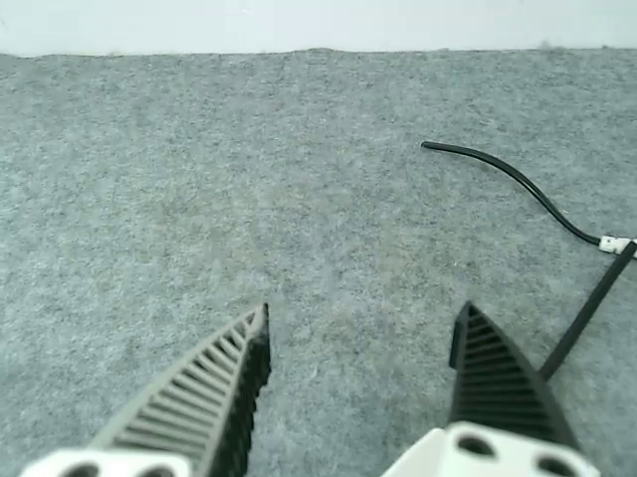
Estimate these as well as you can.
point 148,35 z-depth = 415 mm
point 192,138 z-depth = 318 mm
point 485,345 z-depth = 102 mm
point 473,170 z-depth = 280 mm
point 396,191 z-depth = 275 mm
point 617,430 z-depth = 188 mm
